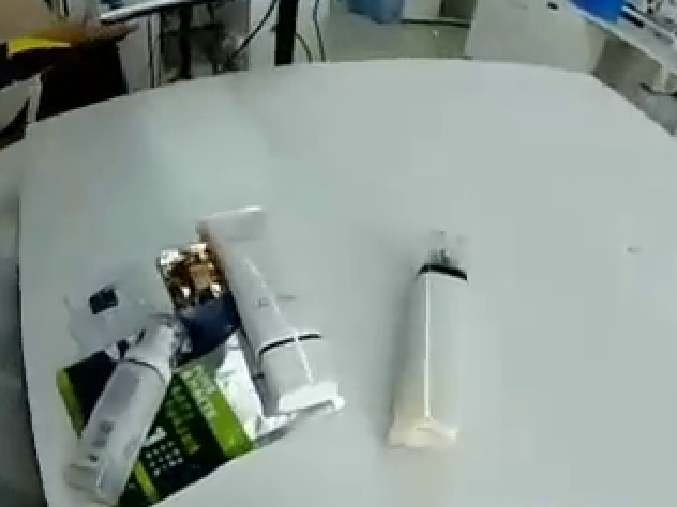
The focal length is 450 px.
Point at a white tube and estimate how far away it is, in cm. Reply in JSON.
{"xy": [283, 341], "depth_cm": 26.9}
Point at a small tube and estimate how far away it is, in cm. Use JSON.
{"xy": [427, 409], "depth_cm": 24.5}
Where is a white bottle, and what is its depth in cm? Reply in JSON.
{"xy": [123, 416], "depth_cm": 22.4}
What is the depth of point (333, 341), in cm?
30.9
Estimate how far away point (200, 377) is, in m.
0.276
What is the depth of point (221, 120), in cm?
46.9
